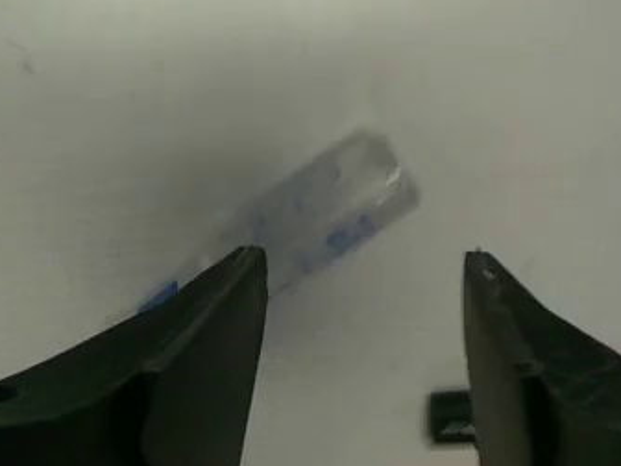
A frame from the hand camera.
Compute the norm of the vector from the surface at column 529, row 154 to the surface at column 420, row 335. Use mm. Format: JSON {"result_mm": 86}
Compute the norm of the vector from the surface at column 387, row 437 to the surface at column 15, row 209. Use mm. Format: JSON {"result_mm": 173}
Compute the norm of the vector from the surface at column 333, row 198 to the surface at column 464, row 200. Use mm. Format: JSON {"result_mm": 52}
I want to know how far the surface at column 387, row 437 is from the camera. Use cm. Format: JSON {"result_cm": 31.4}
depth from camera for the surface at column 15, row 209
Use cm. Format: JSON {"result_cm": 26.5}
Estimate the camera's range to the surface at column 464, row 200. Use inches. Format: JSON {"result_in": 11.1}
